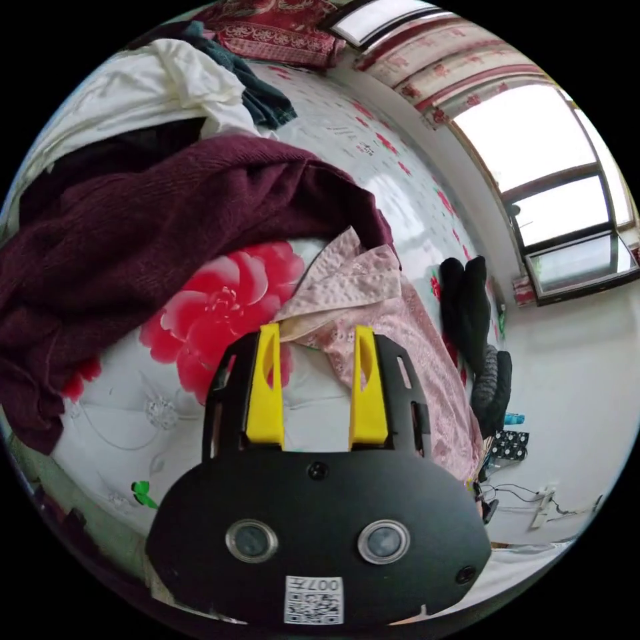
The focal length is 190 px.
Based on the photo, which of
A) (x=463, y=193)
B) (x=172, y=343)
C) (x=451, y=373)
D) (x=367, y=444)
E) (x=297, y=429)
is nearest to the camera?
(x=367, y=444)

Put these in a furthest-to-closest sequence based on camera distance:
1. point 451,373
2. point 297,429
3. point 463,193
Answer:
point 463,193 → point 451,373 → point 297,429

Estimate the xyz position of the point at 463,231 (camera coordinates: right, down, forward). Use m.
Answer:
(0.965, -0.647, 0.972)

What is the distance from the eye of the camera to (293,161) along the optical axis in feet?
0.645

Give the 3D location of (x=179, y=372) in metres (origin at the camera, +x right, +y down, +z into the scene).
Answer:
(-0.137, 0.045, 0.145)

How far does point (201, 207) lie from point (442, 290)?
592 millimetres

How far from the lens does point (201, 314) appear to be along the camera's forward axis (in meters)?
0.166

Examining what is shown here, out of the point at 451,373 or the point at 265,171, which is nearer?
the point at 265,171

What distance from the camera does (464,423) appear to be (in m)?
0.470

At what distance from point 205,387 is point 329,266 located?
0.699 feet

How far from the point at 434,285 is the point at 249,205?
1.633 ft

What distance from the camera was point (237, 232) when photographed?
16.6 cm

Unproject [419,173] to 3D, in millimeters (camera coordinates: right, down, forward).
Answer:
(522, -822, 729)

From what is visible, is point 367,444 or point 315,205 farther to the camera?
point 315,205

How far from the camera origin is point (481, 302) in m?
0.412

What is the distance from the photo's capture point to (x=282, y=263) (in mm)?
224

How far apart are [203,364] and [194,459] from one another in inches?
3.96

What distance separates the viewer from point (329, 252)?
255 millimetres

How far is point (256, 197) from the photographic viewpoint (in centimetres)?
16.9

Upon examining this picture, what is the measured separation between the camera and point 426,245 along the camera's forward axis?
0.500 meters

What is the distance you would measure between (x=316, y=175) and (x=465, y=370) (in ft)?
2.353

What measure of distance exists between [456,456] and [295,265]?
0.706 m

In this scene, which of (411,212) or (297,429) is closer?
(297,429)
